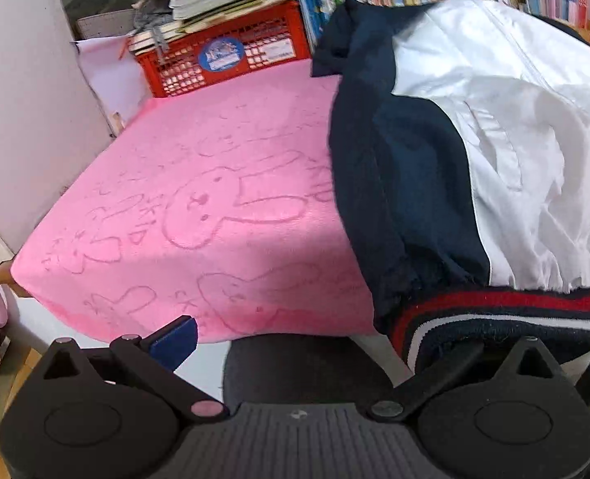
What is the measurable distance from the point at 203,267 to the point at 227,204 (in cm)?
4.1

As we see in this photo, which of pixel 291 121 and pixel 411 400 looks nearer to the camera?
pixel 411 400

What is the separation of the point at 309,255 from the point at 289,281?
0.067 feet

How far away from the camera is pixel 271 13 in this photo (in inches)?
19.30

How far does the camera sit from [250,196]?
0.183m

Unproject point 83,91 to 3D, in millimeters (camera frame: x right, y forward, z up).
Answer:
(-371, 397, 261)

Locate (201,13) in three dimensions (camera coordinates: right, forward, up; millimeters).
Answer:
(-184, 463, 445)

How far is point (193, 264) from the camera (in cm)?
17.4

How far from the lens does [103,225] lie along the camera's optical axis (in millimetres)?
212

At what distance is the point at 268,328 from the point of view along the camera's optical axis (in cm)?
18.4

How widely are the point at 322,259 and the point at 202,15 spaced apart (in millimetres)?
583

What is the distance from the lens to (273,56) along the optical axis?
0.558m

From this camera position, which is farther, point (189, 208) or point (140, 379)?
point (189, 208)

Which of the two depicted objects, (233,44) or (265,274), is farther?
(233,44)

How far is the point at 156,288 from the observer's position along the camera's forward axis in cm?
18.8

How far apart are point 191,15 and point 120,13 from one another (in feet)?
0.778

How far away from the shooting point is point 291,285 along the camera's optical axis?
0.166 meters

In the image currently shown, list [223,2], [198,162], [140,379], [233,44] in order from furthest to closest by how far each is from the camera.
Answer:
[233,44] → [223,2] → [198,162] → [140,379]

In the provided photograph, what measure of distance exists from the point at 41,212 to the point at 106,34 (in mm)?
424

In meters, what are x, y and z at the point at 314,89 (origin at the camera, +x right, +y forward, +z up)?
(0.022, 0.329, 0.176)

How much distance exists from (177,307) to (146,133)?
0.325 meters

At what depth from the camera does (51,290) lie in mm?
223

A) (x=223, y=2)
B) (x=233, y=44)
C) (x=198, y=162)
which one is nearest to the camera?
(x=198, y=162)
